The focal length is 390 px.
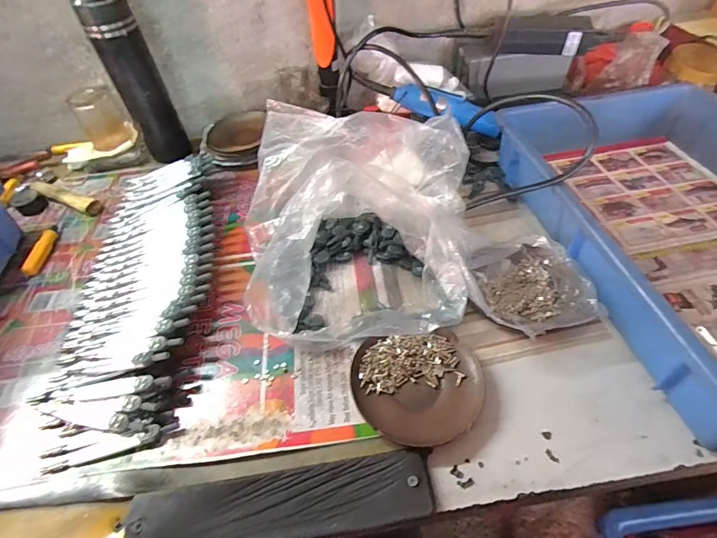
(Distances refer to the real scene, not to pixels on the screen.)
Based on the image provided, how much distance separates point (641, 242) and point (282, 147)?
43.1 cm

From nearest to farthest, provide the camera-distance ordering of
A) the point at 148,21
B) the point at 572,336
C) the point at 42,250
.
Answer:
the point at 572,336, the point at 42,250, the point at 148,21

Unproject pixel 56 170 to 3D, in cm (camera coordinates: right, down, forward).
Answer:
(-47.4, -15.5, 61.2)

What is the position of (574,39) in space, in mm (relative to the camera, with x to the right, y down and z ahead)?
(299, -317, 539)

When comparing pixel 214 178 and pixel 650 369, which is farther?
pixel 214 178

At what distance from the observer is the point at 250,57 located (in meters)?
0.599

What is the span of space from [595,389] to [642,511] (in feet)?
0.409

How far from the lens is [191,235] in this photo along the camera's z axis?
0.457 meters

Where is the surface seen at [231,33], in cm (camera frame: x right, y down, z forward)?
(-18.5, -34.2, 56.6)

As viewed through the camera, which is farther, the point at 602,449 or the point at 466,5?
the point at 466,5

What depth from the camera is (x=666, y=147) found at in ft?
1.838

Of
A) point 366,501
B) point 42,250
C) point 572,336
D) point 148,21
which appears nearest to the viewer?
point 366,501

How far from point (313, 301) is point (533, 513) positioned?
716 millimetres

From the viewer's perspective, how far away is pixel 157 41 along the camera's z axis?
0.565m

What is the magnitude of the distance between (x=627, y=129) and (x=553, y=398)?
0.432 meters

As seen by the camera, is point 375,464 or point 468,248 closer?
point 375,464

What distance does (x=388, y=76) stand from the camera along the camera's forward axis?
0.586 m

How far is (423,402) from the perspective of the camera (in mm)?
342

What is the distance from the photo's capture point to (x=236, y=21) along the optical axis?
558 millimetres

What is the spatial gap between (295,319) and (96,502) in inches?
8.37

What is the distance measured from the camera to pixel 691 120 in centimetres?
53.3

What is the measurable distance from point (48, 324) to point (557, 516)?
3.063ft

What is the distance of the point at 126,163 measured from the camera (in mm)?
614
